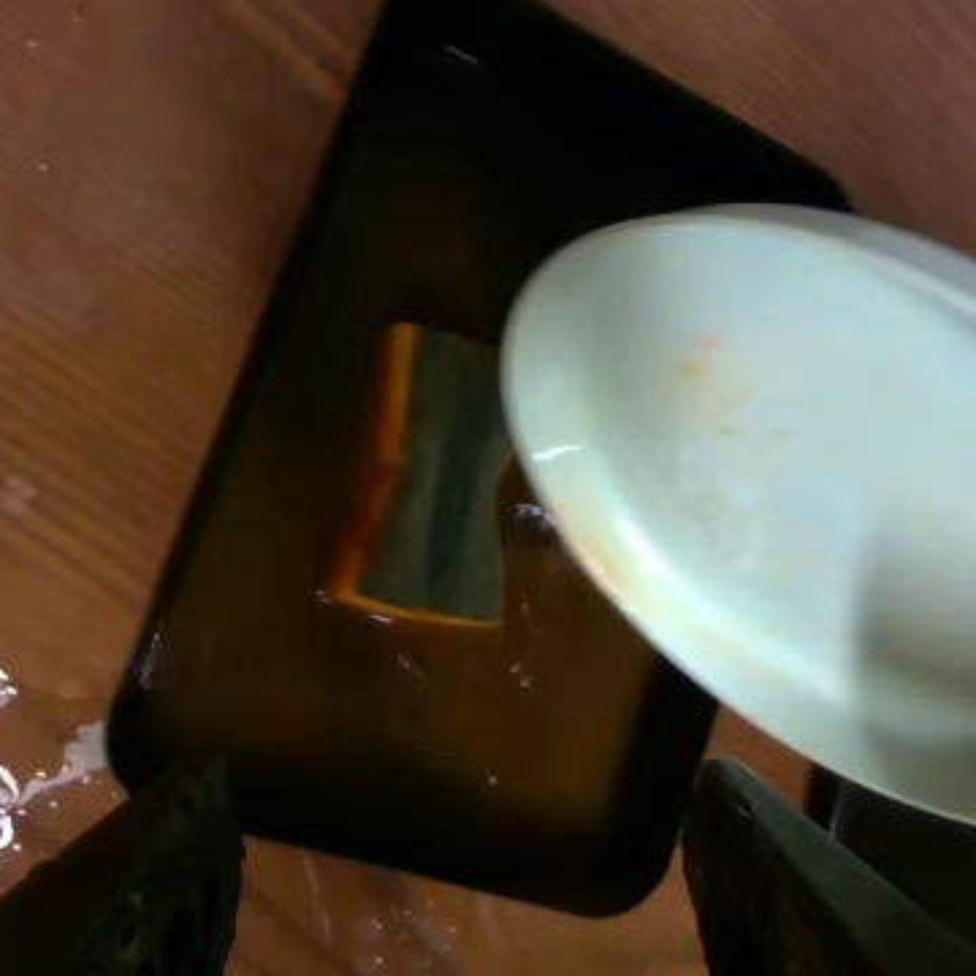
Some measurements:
- Quick check: fingertips to the small black rectangular tray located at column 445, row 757, along the approach axis, how far? (in inches)
= 6.5
- what's the side-to-side gap from the fingers to the small black rectangular tray
(in inches) Count right as positive.
= -0.2
